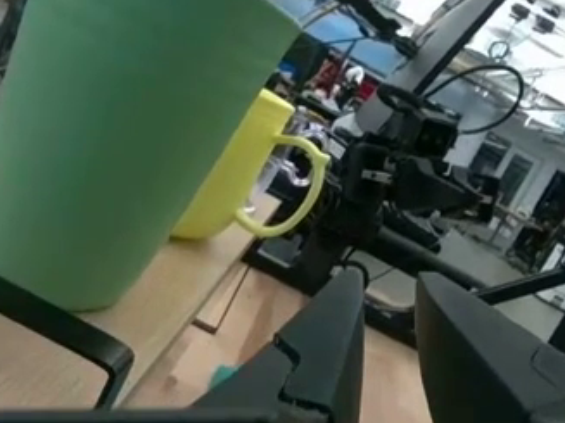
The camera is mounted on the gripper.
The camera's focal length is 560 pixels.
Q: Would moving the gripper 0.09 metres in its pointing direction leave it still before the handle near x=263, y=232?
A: Yes.
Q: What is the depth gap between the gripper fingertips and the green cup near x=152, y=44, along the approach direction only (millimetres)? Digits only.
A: 67
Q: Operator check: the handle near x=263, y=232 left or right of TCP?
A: left
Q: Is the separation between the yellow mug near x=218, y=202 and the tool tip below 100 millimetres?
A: No.
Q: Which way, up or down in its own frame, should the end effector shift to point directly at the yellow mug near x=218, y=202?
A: down
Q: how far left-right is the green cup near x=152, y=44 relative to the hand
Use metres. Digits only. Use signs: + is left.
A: 0.064
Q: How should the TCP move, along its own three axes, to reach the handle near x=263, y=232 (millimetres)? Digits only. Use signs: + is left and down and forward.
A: [56, 77, 208]
